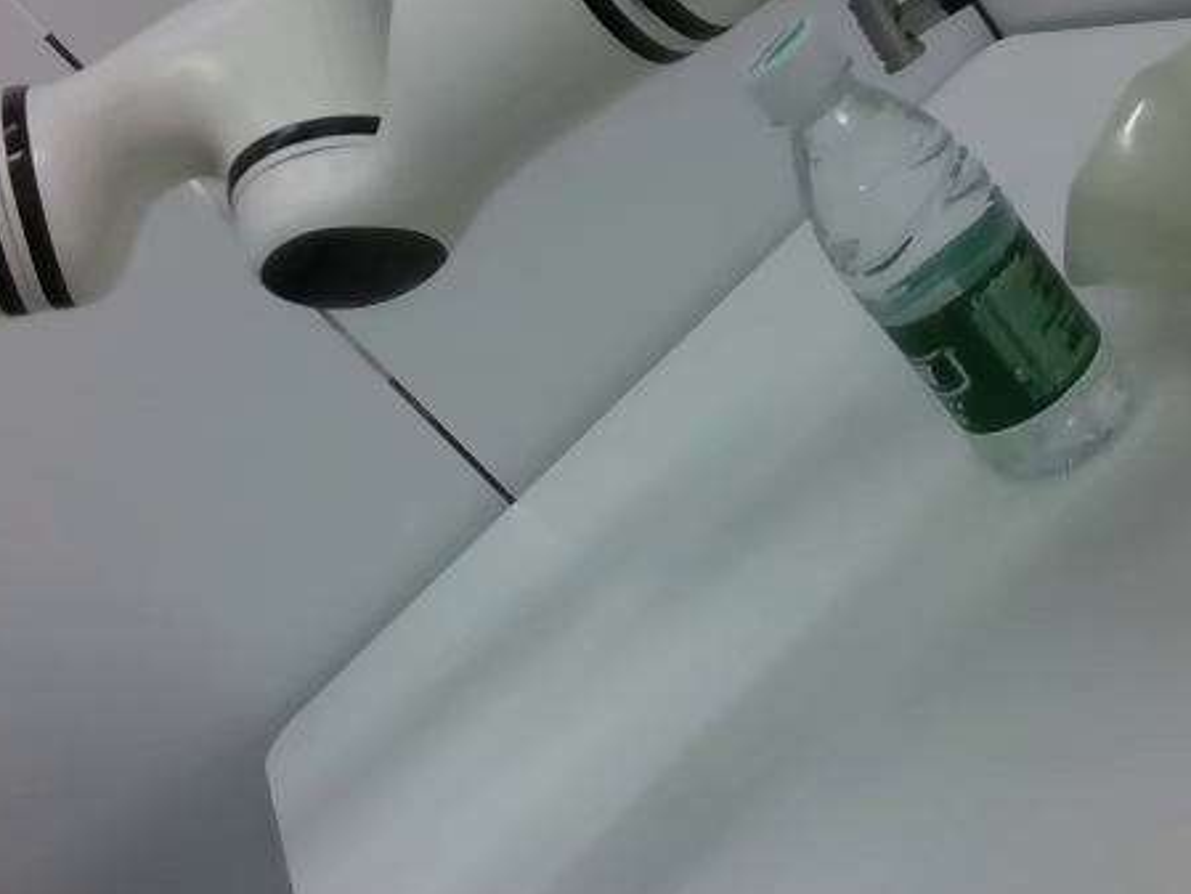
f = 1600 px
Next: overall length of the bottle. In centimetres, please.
around 18.1cm
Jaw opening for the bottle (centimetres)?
About 6.0cm across.
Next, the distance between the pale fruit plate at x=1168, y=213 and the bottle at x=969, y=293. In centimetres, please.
Roughly 11.0cm in a straight line.
